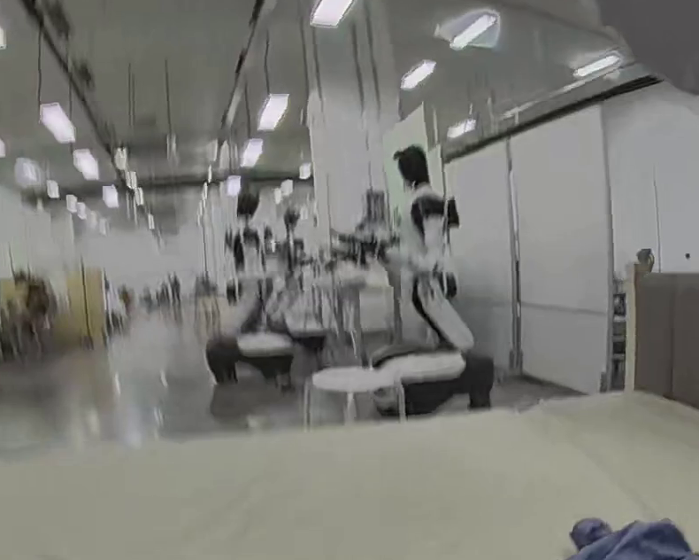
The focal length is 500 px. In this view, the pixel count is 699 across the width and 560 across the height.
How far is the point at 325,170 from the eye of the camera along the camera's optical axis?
658.2 cm

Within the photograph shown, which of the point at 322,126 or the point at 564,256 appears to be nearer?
the point at 564,256

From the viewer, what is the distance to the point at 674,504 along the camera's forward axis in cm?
64.0

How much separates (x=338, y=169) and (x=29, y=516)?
20.566 ft

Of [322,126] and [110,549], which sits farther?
[322,126]

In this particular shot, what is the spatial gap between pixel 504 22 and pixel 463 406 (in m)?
8.158

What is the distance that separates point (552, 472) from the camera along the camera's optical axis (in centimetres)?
80.8

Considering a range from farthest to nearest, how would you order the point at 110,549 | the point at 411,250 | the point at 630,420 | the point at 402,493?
1. the point at 411,250
2. the point at 630,420
3. the point at 402,493
4. the point at 110,549

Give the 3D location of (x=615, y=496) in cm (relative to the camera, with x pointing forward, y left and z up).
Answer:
(69.2, -44.1, -31.2)

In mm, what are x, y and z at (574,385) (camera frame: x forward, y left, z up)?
(3175, -1537, -633)

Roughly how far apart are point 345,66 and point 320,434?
6.394m

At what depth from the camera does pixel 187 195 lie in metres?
8.256

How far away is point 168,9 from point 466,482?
7.998 m

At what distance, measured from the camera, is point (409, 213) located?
2890 millimetres

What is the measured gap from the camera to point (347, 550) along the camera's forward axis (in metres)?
0.563

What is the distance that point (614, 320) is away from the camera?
2916 mm

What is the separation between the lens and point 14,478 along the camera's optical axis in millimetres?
760

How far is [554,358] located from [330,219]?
12.516ft

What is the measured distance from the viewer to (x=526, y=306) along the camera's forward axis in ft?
12.095

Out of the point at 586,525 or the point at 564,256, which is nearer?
the point at 586,525

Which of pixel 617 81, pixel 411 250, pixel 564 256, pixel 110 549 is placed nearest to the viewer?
pixel 110 549

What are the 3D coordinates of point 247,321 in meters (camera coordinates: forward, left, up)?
(4.222, 0.867, -0.344)

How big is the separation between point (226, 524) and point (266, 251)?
353.7 cm
